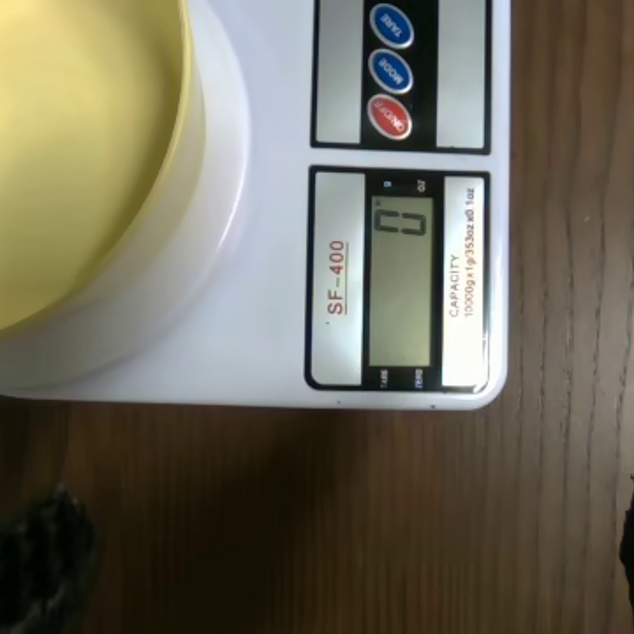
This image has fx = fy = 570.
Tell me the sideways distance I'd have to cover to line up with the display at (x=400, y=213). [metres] For the display at (x=400, y=213): 0.013 metres to the right.
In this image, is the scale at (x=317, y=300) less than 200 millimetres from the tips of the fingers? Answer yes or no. yes
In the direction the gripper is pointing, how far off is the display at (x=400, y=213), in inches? Still 4.0 inches.
